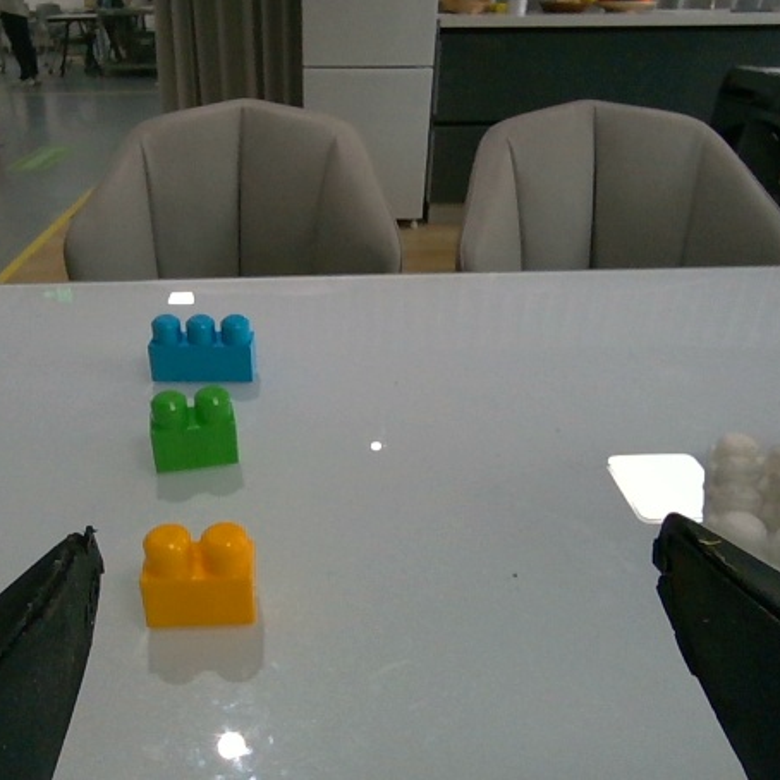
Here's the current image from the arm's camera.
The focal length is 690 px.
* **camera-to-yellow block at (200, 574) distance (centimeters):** 37.8
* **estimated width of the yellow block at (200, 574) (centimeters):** 6.4
